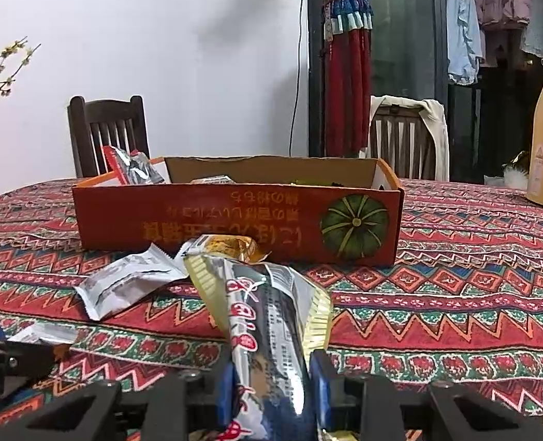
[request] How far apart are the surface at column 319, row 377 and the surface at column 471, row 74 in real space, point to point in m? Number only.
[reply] 2.87
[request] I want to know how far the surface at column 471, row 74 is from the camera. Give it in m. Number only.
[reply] 2.35
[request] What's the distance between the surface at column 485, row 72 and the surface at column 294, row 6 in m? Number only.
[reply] 2.22
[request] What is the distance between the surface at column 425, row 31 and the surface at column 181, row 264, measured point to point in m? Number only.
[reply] 2.23
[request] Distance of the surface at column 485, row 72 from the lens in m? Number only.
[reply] 3.07
